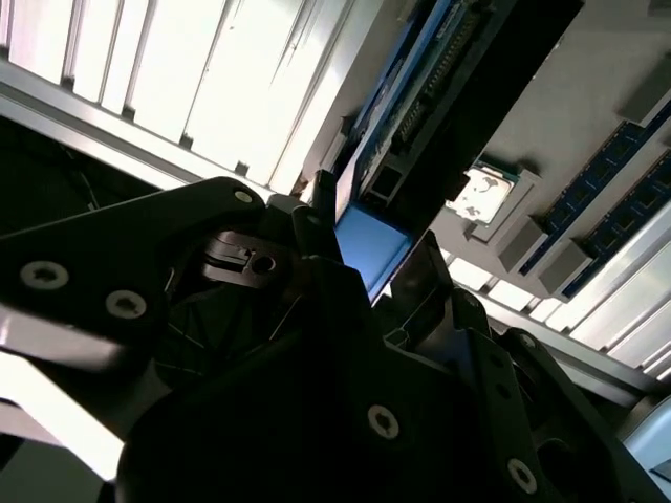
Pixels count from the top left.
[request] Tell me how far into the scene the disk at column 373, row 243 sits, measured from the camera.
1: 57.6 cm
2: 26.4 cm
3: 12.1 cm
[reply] 3: 12.1 cm
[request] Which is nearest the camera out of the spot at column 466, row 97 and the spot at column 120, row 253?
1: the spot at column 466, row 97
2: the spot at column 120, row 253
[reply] 2: the spot at column 120, row 253
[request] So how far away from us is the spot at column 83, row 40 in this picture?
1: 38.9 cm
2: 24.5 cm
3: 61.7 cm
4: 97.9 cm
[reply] 2: 24.5 cm
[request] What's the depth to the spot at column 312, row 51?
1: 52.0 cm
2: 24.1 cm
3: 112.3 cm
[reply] 2: 24.1 cm
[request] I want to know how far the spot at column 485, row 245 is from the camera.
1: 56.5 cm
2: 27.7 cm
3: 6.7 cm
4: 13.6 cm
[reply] 2: 27.7 cm
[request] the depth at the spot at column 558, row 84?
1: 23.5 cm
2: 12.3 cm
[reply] 1: 23.5 cm
